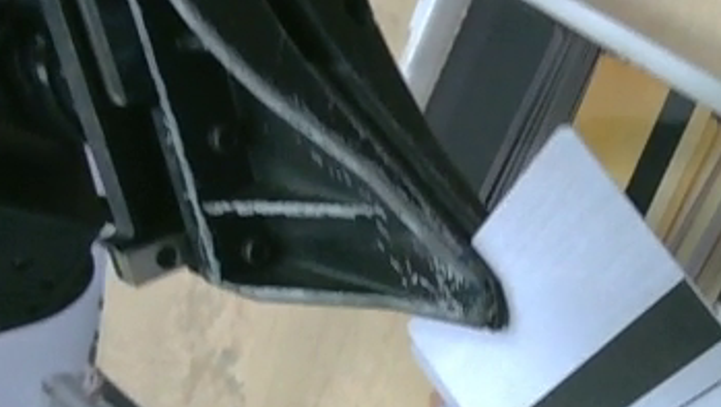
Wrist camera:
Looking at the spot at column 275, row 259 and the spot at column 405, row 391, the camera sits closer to the spot at column 275, row 259.
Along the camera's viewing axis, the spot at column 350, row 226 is 211 mm out.
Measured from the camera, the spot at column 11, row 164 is 298 mm away.
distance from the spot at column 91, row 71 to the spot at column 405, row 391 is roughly 256 mm
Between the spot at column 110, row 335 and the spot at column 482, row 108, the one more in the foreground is the spot at column 482, row 108.
